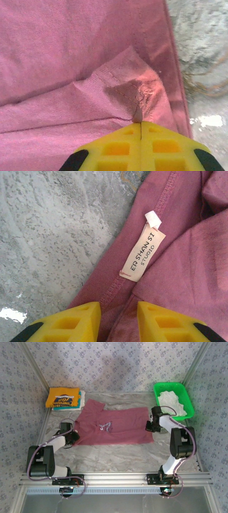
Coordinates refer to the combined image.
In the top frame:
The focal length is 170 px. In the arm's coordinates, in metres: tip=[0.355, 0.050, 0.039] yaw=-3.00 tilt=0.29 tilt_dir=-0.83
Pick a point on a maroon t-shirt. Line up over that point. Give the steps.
Maroon t-shirt: at (64, 27)
Spot straight below the gripper: (145, 115)
Gap right in the picture ≈ -0.053 m
Gap up in the picture ≈ 0.057 m
Picture right, in the arm's axes = (cos(yaw), sin(yaw)) = (cos(-3.00), sin(-3.00)) = (-0.990, -0.141)
Picture up, in the arm's axes = (-sin(yaw), cos(yaw)) = (0.141, -0.990)
Move = gap right * picture right + gap up * picture up = -0.053 * (-0.990, -0.141) + 0.057 * (0.141, -0.990) = (0.061, -0.049) m
Target = tip + move = (0.355, 0.050) + (0.061, -0.049) = (0.416, 0.001) m
Length of the move = sqrt(0.061^2 + (-0.049)^2) = 0.078 m
Lined up already (within 0.02 m)? 0.078 >= 0.02, so no
